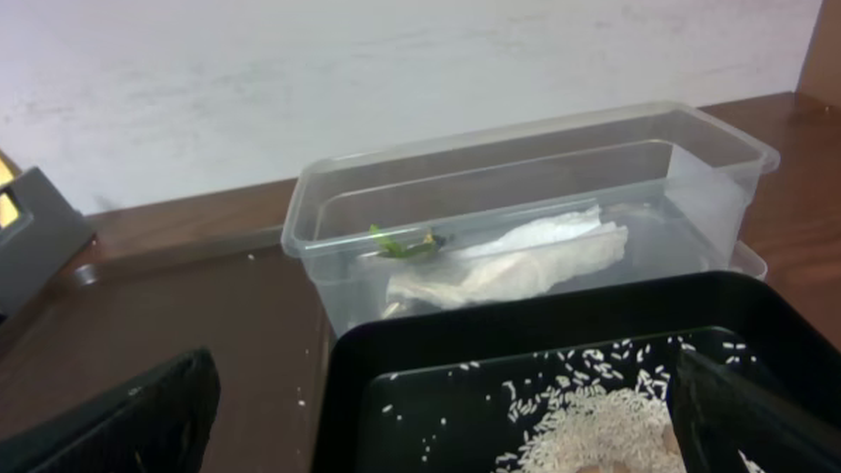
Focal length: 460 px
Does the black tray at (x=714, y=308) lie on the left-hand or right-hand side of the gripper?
Right
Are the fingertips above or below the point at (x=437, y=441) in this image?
Above
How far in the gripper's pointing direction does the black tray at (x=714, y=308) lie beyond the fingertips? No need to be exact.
176 millimetres
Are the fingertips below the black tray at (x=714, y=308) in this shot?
Yes
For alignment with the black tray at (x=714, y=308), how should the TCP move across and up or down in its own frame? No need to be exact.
181 millimetres to the right, 105 millimetres down
